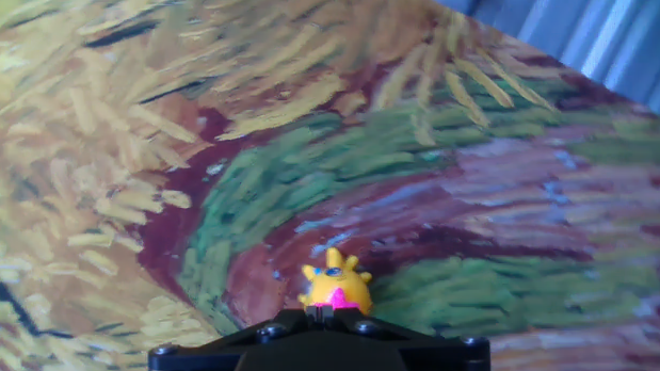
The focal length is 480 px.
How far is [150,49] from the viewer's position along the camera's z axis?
37.3 centimetres

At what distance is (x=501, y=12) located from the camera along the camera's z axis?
376 millimetres

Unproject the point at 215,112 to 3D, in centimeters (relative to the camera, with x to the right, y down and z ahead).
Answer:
(-8.9, -5.7, 37.6)

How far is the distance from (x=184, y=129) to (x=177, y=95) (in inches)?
1.06

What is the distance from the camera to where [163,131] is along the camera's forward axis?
37.6 centimetres

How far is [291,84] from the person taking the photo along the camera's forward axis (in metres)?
0.375

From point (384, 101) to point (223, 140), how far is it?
13.0 centimetres

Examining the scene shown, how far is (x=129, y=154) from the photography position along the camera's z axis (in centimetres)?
37.7

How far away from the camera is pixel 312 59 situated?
37.4 centimetres

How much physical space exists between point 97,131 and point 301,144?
159 mm

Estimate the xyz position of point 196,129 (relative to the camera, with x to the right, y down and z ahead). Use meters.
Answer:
(-0.104, -0.044, 0.377)

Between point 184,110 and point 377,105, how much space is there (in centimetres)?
15.1

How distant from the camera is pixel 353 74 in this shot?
0.375 meters

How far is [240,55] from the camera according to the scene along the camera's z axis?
37.4 cm

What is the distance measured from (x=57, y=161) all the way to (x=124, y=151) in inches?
2.07

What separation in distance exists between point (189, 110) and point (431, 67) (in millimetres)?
192

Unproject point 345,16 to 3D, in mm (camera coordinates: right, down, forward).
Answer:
(12, -131, 373)

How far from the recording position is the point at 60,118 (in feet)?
1.230
